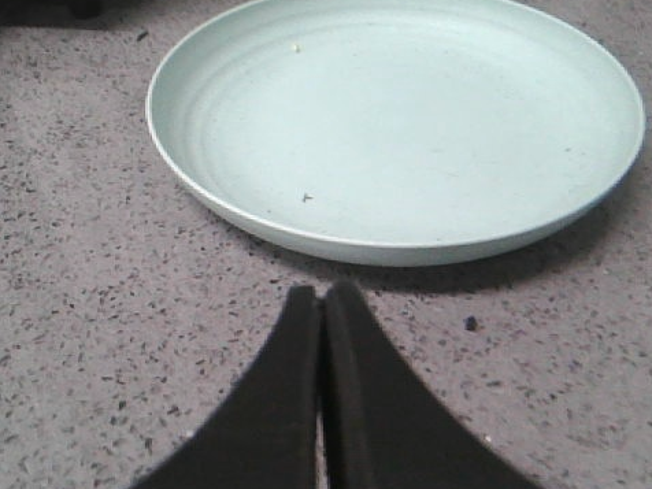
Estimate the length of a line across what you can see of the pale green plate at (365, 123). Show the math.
Physical size ≈ 18.6 cm
Edges: (149, 123), (644, 123)
Size in pixels = 644 - 149 = 495 px
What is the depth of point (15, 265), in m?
0.24
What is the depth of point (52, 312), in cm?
21.9
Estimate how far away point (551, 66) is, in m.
0.32
